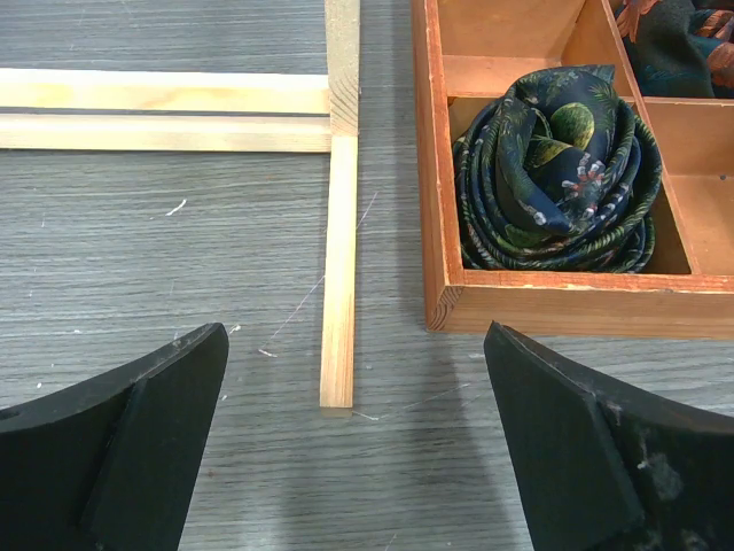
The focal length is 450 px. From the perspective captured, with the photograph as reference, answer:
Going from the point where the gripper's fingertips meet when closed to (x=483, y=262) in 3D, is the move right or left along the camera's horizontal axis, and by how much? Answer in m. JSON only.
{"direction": "right", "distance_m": 0.047}

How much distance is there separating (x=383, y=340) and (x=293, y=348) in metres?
0.04

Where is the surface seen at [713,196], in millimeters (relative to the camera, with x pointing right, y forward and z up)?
(177, 223, 42)

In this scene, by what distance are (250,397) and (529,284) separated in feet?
0.38

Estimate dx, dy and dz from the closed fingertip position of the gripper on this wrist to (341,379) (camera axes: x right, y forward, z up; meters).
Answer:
(-0.005, 0.016, -0.018)

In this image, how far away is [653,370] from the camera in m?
0.19

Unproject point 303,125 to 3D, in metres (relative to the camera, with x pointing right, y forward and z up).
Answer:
(-0.028, 0.220, 0.076)

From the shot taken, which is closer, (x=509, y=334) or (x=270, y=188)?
(x=509, y=334)

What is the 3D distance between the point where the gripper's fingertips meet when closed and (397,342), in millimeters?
50

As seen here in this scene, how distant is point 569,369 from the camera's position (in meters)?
0.10

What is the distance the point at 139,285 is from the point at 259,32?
0.18 meters

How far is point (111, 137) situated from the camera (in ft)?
0.75

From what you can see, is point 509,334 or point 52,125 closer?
point 509,334

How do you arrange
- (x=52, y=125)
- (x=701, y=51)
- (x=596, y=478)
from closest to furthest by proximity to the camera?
(x=596, y=478), (x=701, y=51), (x=52, y=125)

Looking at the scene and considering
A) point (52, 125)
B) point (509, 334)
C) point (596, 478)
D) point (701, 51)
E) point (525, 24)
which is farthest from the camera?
point (525, 24)

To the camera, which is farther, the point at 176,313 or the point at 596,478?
the point at 176,313

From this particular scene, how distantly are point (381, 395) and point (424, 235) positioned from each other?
0.239ft

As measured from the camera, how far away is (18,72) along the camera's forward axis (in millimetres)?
203

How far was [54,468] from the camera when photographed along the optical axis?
6.7cm

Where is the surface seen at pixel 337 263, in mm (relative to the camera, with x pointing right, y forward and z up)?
(-9, 186, 7)

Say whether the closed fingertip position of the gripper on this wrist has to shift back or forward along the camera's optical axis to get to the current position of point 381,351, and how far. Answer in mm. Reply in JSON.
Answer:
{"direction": "forward", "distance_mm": 44}

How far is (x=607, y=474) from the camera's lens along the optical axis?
0.08 meters

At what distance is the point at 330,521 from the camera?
0.17 meters

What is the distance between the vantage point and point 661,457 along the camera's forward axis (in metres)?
0.06

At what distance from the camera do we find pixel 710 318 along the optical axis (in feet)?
0.58

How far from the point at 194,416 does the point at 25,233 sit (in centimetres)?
16.3

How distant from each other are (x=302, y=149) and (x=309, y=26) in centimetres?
11.1
